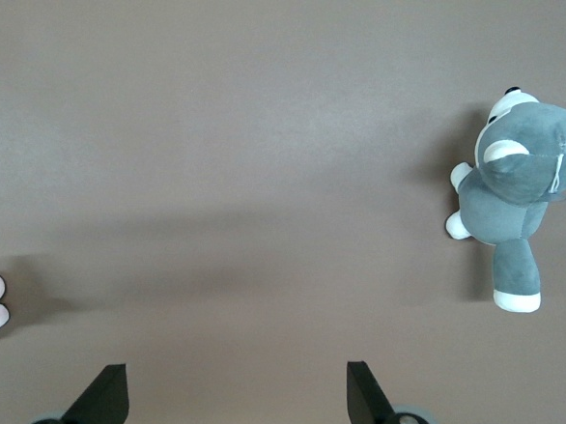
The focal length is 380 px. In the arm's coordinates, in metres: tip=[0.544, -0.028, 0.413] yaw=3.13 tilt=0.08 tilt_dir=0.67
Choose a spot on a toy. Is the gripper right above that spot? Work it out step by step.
Toy: at (521, 173)
Spot straight below the gripper: (269, 226)
Offset right in the picture ~ 0.277 m
Offset up in the picture ~ 0.080 m
Picture right, in the arm's axes = (cos(yaw), sin(yaw)) = (cos(3.13), sin(3.13)) = (-1.000, 0.012)
Picture up, in the arm's axes = (-sin(yaw), cos(yaw)) = (-0.012, -1.000)
Move = offset right * picture right + offset up * picture up = 0.277 * (-1.000, 0.012) + 0.080 * (-0.012, -1.000) = (-0.278, -0.077) m
New position = tip + move = (0.544, -0.028) + (-0.278, -0.077) = (0.266, -0.105) m
Length of the move = sqrt((-0.278)**2 + (-0.077)**2) = 0.288 m
Lined up (within 0.02 m)? 0.288 >= 0.02, so no
